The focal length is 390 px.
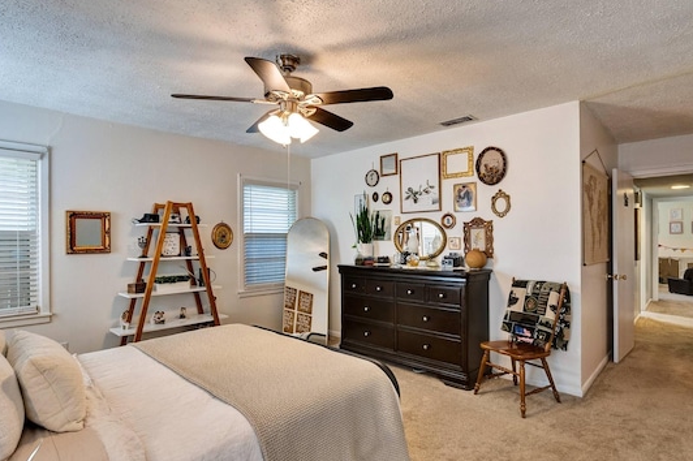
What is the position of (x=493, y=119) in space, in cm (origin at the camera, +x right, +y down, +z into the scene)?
(135, -102, 357)

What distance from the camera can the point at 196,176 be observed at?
13.8 feet

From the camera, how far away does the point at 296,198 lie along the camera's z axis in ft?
16.9

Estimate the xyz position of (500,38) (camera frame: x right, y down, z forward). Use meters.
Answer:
(0.83, -1.03, 2.10)

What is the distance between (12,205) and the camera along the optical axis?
10.5 feet

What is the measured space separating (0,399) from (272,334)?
62.2 inches

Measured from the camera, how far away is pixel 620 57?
2.30 m

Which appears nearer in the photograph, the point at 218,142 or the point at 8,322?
the point at 8,322

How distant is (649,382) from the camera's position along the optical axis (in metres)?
3.32

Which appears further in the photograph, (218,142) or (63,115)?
(218,142)

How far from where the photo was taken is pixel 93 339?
3.52 meters

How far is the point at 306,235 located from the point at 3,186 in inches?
110

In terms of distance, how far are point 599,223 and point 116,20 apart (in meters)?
3.95

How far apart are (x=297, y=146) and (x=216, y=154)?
2.97 ft

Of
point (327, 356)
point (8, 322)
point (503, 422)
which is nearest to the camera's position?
point (327, 356)

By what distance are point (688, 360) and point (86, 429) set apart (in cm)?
516

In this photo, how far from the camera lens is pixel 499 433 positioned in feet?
8.29

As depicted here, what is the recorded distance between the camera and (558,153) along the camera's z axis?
10.5 feet

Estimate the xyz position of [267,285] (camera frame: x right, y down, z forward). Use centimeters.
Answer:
(-94, 67, 475)

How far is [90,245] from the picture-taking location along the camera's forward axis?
11.6 ft

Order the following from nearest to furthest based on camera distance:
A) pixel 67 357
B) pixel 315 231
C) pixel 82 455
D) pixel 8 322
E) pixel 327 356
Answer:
pixel 82 455
pixel 67 357
pixel 327 356
pixel 8 322
pixel 315 231

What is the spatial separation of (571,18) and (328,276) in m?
3.63

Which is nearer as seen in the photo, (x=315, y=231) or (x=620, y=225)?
(x=620, y=225)
